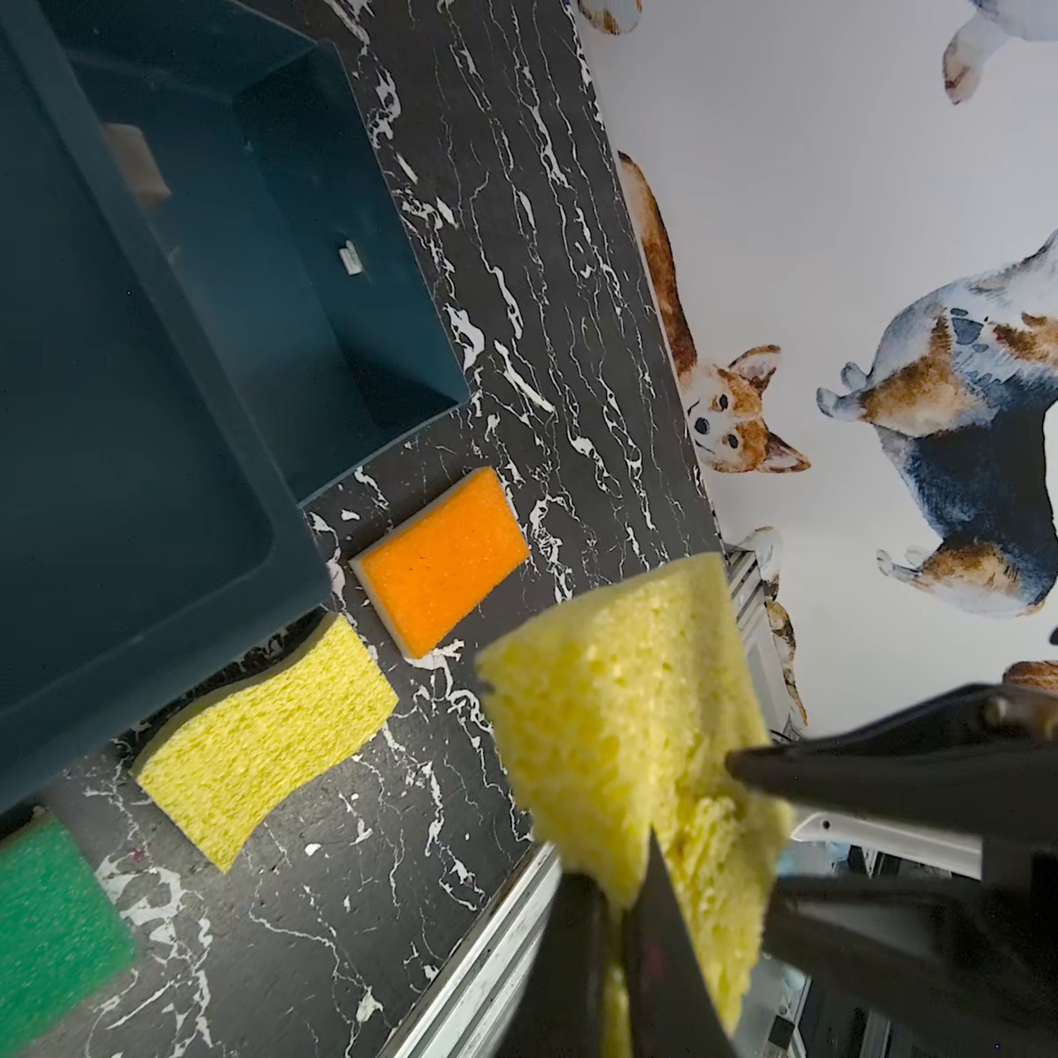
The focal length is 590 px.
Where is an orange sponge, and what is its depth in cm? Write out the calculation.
Location: (443, 560)
Endpoints: (378, 614), (514, 515)
Apparent span = √((514 − 378)² + (614 − 515)²) = 168 px
Real span ≈ 11.3 cm
Distance = focal length × real span / apparent span = 590 × 11.3 / 168 = 39.7 cm
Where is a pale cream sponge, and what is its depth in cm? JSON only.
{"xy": [596, 762], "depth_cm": 8.0}
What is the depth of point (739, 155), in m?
0.594
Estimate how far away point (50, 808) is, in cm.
25.0
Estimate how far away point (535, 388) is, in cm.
48.0
